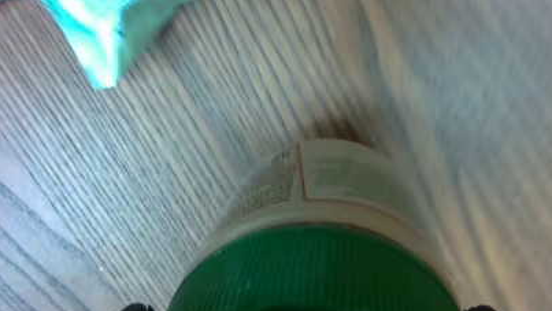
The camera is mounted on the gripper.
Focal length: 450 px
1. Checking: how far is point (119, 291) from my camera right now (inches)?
about 8.3 inches
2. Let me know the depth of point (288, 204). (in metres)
about 0.092 metres
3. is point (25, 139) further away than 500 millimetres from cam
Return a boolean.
false
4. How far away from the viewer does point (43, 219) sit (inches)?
about 8.2 inches
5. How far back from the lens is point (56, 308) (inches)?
about 8.6 inches
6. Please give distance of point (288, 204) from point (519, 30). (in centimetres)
about 12.3 centimetres
